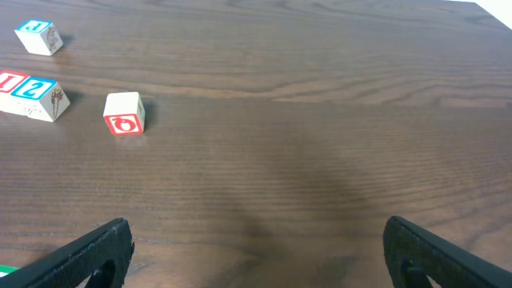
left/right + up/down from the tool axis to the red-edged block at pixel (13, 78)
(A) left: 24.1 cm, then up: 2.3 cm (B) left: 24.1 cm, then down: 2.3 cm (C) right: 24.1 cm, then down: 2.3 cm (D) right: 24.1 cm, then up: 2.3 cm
A
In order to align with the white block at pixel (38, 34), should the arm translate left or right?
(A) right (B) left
B
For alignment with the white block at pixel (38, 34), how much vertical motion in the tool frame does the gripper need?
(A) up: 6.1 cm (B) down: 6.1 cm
A
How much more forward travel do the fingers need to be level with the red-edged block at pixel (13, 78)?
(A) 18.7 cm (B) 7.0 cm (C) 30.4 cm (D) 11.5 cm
A
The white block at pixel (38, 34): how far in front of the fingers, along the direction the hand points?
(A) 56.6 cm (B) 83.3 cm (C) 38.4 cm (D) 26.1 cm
D
